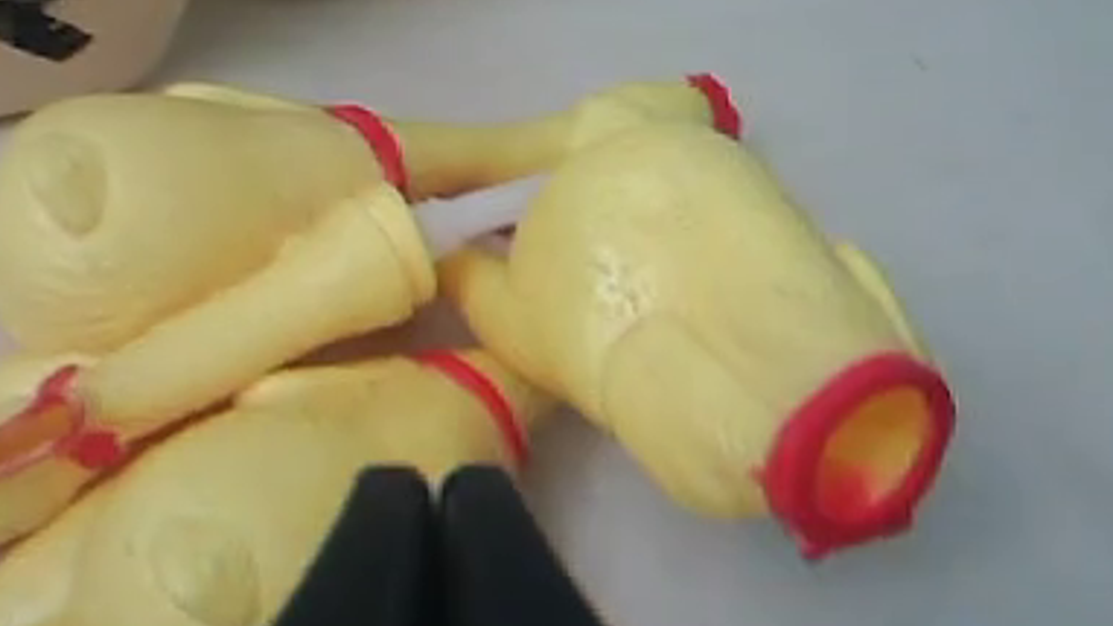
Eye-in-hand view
Q1. How long is the small chicken located at (671, 295) in actual size?
A1. 120 mm

Q2. how wide would u say the small chicken located at (671, 295) is
A2. 71 mm

